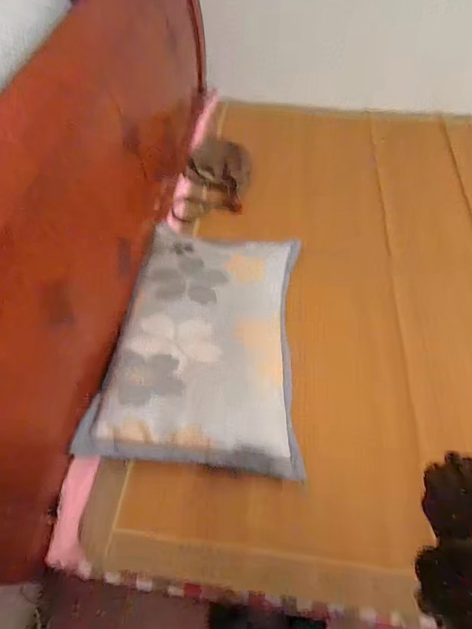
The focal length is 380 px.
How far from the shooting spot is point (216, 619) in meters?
0.72

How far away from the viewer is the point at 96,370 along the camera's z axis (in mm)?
841

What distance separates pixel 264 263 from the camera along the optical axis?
3.566 feet

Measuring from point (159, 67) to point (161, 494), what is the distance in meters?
1.31

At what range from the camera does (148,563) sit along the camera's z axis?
2.529 ft

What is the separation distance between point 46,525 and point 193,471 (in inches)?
11.34

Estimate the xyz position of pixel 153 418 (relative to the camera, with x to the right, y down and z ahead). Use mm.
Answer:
(-175, 221, 811)

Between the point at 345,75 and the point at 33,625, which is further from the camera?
the point at 345,75

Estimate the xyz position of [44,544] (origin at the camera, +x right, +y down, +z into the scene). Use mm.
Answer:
(-335, 402, 668)

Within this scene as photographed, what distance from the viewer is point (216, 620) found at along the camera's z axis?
72.3cm

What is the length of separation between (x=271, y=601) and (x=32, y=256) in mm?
880

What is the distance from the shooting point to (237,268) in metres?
1.07

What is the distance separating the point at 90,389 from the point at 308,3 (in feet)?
5.85

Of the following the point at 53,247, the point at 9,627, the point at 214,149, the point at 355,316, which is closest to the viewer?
the point at 9,627

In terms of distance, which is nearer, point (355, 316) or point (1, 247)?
point (1, 247)

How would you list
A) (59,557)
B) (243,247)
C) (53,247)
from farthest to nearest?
1. (243,247)
2. (53,247)
3. (59,557)

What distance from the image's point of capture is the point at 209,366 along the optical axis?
0.89 meters

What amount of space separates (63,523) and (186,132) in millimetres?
1406

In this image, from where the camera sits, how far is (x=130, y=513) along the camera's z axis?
30.63 inches

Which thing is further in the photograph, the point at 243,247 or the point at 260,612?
the point at 243,247

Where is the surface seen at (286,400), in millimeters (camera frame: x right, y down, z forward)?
(119, 201, 896)

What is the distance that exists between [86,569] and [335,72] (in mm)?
1911
